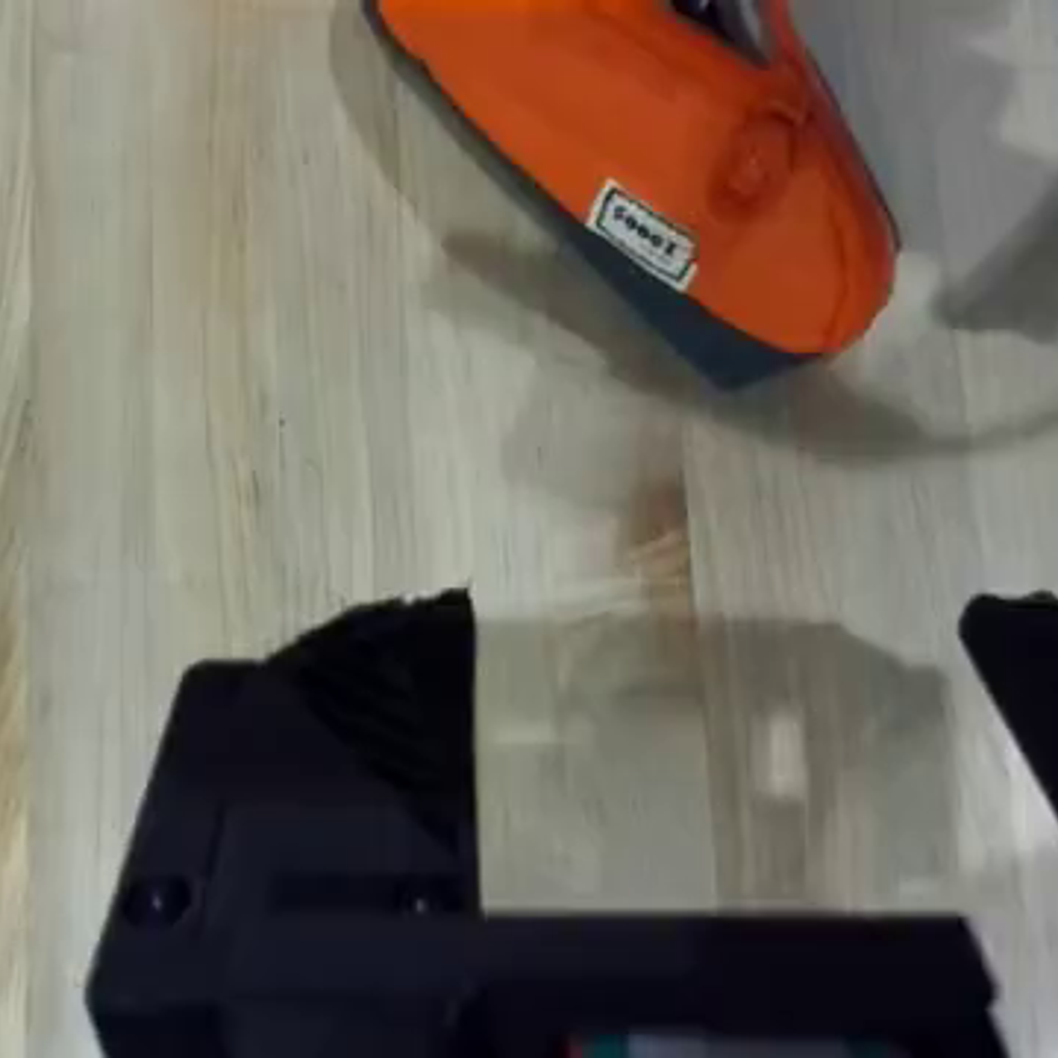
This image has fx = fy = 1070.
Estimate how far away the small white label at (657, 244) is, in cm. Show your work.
Actual size ≈ 3.8 cm
Opposite edges: (594, 201), (696, 271)
Size in the image = sqrt((696 - 594)^2 + (271 - 201)^2) = 124 px
Distance = focal length * actual size / size in the image = 1070 * 3.8 / 124 = 32.8 cm
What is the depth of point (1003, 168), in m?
0.358
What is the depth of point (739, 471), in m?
0.354
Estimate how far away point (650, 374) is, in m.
0.361
